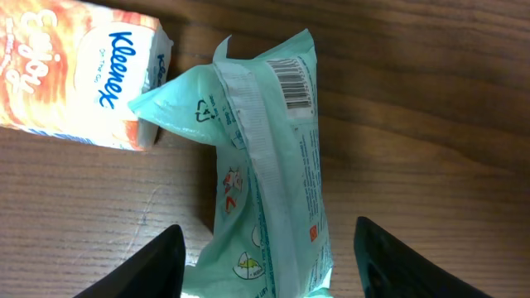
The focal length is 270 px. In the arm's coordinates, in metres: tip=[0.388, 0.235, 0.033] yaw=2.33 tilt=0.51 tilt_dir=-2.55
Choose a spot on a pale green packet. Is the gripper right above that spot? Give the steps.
Pale green packet: at (238, 104)
Spot straight below the gripper: (262, 246)
Offset right in the picture ≈ -0.010 m
Offset up in the picture ≈ 0.048 m
Picture right, in the arm's axes = (cos(yaw), sin(yaw)) = (cos(2.33), sin(2.33)) = (-0.688, 0.725)
Picture up, in the arm's axes = (-sin(yaw), cos(yaw)) = (-0.725, -0.688)
Move = offset right × picture right + offset up × picture up = -0.010 × (-0.688, 0.725) + 0.048 × (-0.725, -0.688) = (-0.028, -0.040) m
New position = tip + move = (0.388, 0.235) + (-0.028, -0.040) = (0.360, 0.195) m
Length of the move = √((-0.028)² + (-0.040)²) = 0.049 m
Lined up (within 0.02 m)? 0.049 ≥ 0.02, so no
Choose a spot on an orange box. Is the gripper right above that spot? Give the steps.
Orange box: at (85, 50)
Spot straight below the gripper: (262, 246)
Offset right in the picture ≈ -0.065 m
Offset up in the picture ≈ 0.069 m
Picture right, in the arm's axes = (cos(yaw), sin(yaw)) = (cos(2.33), sin(2.33)) = (-0.688, 0.725)
Picture up, in the arm's axes = (-sin(yaw), cos(yaw)) = (-0.725, -0.688)
Move = offset right × picture right + offset up × picture up = -0.065 × (-0.688, 0.725) + 0.069 × (-0.725, -0.688) = (-0.005, -0.095) m
New position = tip + move = (0.388, 0.235) + (-0.005, -0.095) = (0.383, 0.140) m
Length of the move = √((-0.005)² + (-0.095)²) = 0.095 m
Lined up (within 0.02 m)? 0.095 ≥ 0.02, so no
